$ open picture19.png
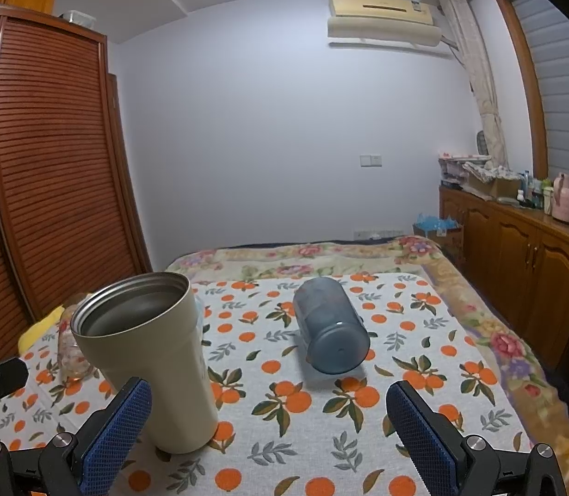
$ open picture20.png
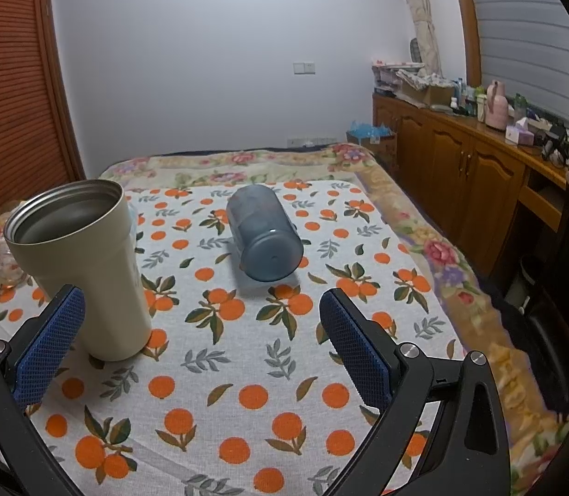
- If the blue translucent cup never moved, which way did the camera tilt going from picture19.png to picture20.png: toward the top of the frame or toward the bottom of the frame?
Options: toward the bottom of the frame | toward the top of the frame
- toward the bottom of the frame
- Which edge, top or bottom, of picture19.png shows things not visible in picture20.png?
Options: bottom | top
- top
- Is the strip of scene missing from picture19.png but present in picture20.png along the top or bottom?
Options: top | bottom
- bottom
